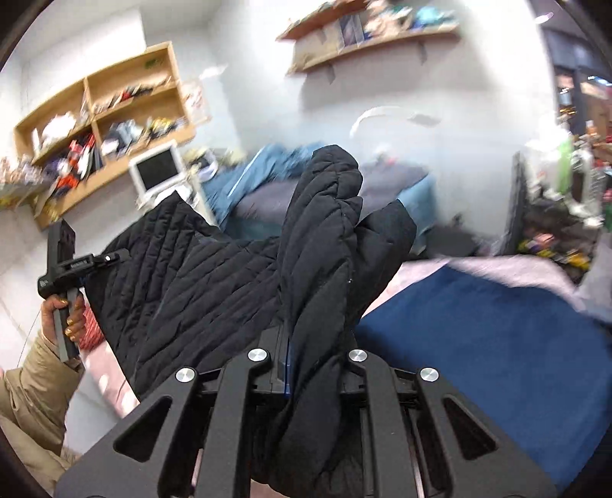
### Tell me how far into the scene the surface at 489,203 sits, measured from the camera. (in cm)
about 105.7 cm

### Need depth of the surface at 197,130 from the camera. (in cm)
about 240.6 cm

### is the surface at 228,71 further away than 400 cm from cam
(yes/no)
no

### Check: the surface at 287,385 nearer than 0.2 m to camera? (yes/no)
yes

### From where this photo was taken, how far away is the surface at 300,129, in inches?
about 74.5 in

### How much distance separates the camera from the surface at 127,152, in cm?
about 125.7 cm

